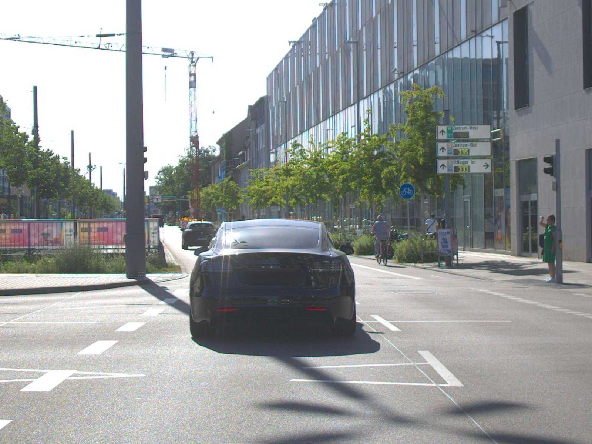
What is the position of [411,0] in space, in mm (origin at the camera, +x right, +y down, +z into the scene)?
(6348, -12004, 69389)

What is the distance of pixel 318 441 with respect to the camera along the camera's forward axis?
834 cm

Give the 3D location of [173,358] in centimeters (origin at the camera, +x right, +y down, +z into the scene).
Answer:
(-126, 140, 1308)

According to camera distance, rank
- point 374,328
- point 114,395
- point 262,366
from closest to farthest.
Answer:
point 114,395 → point 262,366 → point 374,328

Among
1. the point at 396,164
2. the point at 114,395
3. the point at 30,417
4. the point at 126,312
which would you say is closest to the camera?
the point at 30,417

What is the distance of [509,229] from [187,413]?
4220 cm

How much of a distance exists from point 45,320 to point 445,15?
4598cm

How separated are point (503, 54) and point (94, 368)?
4107 cm

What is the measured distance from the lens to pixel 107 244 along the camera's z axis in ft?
123

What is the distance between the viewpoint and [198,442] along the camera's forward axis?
8.26 metres

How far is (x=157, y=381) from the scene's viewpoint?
11.2 m

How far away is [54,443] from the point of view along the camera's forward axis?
26.9 feet

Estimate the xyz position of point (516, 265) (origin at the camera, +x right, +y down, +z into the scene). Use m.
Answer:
(7.04, 1.37, 40.59)

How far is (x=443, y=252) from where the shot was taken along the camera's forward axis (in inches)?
1841

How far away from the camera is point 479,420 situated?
30.1 ft

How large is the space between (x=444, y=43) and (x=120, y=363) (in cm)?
5069

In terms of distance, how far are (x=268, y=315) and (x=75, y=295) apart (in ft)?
34.8

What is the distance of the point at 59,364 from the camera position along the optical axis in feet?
41.4

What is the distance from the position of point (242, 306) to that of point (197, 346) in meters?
0.85

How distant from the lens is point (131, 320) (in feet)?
59.8

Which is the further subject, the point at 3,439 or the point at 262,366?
the point at 262,366

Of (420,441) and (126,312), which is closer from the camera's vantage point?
(420,441)

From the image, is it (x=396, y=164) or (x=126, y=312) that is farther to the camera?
(x=396, y=164)
